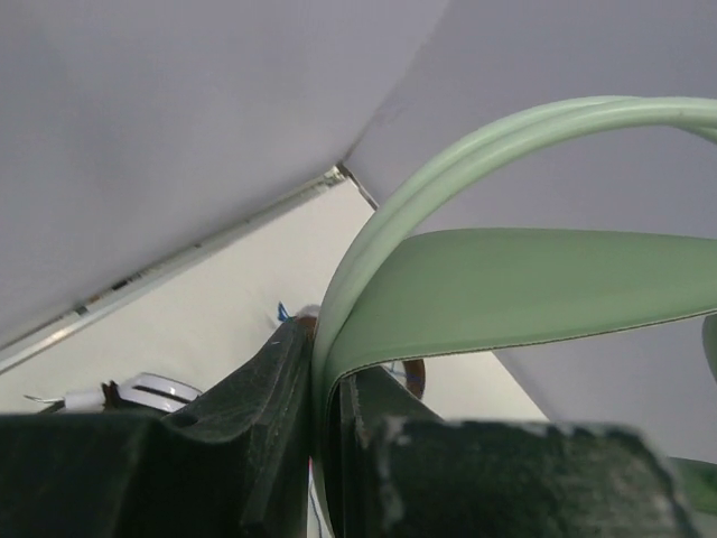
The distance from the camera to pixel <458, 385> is 27.6 inches.
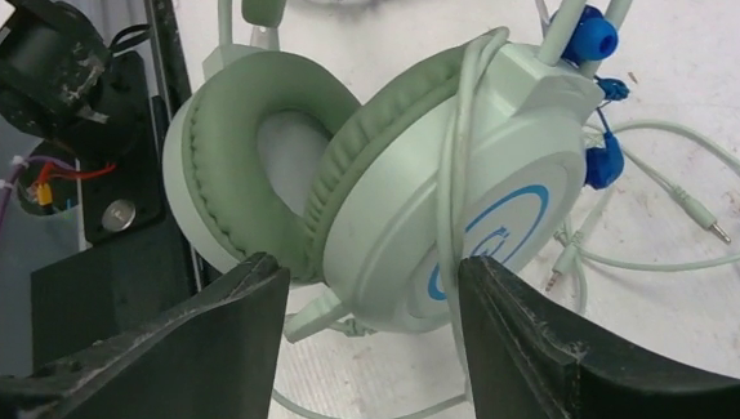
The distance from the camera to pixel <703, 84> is 16.2 inches.
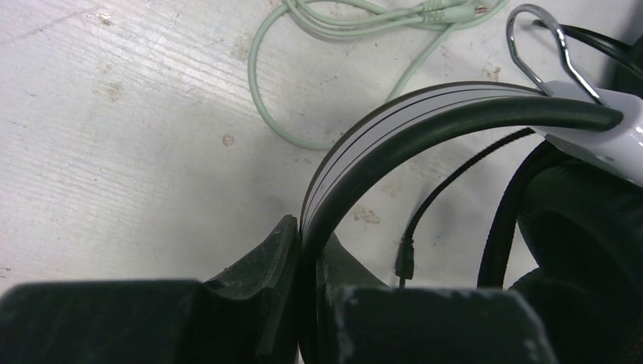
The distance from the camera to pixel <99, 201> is 6.6 inches.
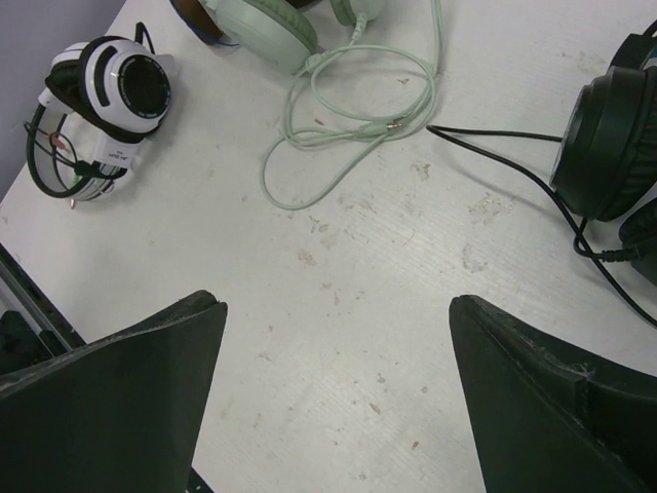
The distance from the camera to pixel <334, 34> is 18.5 inches.
